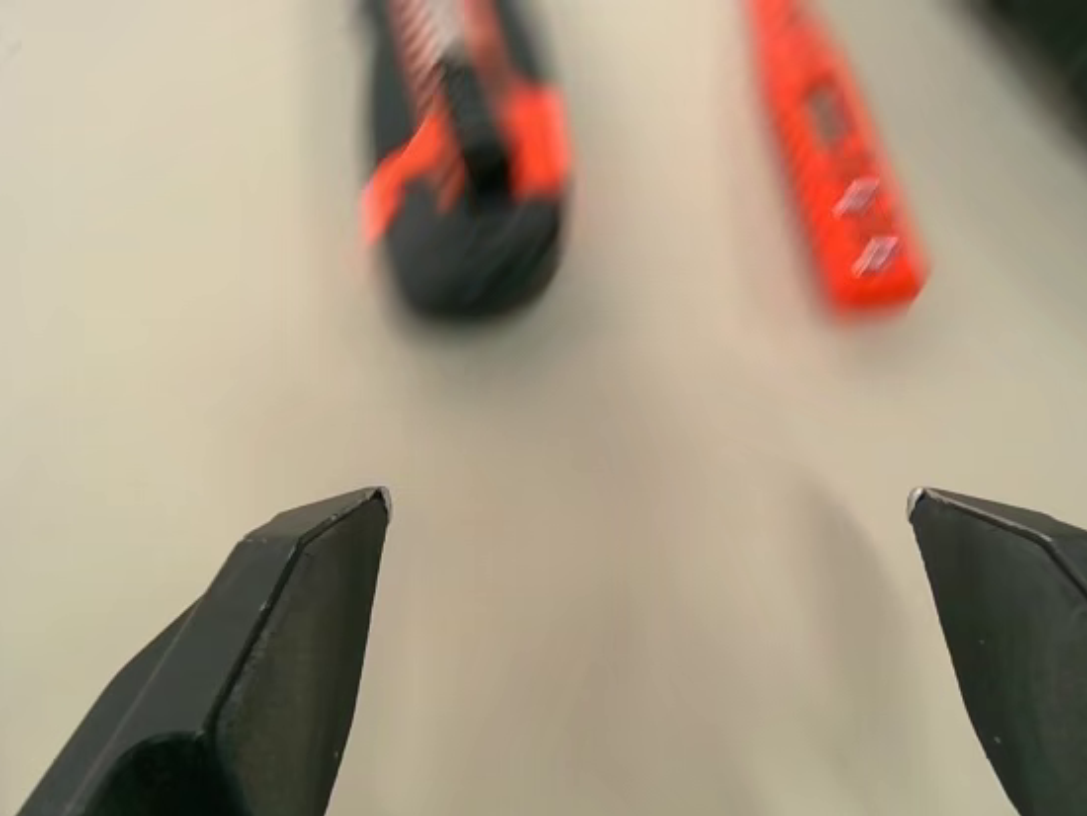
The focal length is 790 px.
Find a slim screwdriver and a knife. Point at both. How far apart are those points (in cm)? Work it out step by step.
Slim screwdriver: pixel (827, 166), depth ~ 14.9 cm
Knife: pixel (461, 180), depth ~ 13.7 cm
Gap in the image plane ~ 6.8 cm
Depth gap = 14.9 - 13.7 = 1.2 cm
Total distance = sqrt(gap in the image plane**2 + depth gap**2) = sqrt(6.8**2 + 1.2**2) = 6.9 cm
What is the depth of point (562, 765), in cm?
11.6
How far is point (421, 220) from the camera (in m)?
0.137
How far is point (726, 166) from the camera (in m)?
0.161
